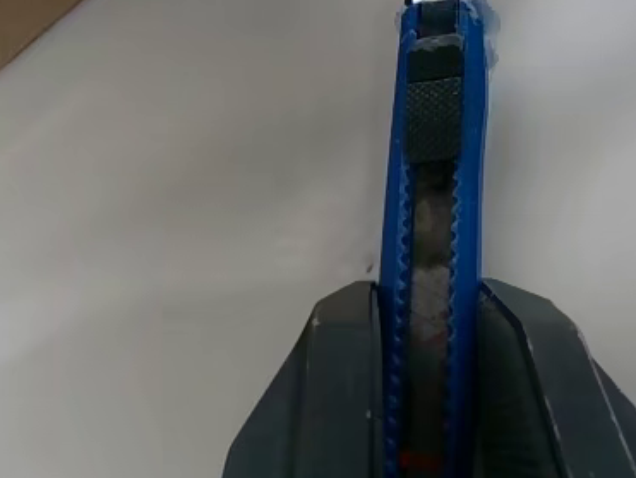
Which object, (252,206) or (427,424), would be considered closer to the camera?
(427,424)

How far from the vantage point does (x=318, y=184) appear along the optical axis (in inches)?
4.60

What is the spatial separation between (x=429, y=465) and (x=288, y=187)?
0.177 ft

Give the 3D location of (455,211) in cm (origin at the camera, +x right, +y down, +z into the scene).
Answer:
(1.9, -0.4, 9.3)

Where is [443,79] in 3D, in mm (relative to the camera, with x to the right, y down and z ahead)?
(19, -24, 100)

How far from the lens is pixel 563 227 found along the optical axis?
0.103m

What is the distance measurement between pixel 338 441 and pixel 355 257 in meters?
0.050

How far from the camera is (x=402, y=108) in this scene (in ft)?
0.334

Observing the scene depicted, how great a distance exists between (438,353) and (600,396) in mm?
26

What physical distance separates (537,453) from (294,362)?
0.091 ft

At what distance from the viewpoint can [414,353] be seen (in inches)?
3.56

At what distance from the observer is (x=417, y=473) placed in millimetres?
85

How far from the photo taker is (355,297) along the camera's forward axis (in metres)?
0.087

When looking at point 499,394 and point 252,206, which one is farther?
point 252,206

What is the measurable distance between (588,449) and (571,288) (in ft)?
0.142

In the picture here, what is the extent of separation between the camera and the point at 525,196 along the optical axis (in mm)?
107

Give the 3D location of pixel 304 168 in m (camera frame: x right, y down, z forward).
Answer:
(-0.002, -0.012, 0.118)

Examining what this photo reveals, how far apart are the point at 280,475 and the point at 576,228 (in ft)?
0.208

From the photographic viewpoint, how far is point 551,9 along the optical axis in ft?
0.374

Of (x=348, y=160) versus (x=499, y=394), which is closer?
(x=499, y=394)

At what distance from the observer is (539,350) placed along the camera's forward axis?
7.2 centimetres
